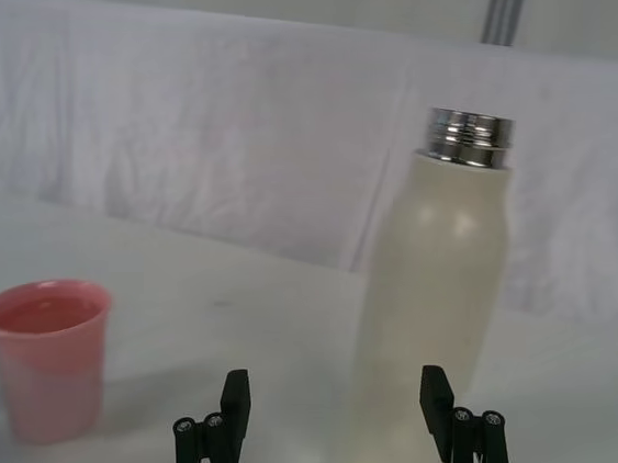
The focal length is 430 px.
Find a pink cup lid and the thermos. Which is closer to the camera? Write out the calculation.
Pink cup lid: pixel (47, 358), depth ≈ 23.8 cm
Thermos: pixel (436, 302), depth ≈ 20.3 cm
Depths: 20.3 < 23.8
Closer to the camera: thermos
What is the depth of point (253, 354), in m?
0.380
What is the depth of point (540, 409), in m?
0.359
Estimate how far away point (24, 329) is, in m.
0.270
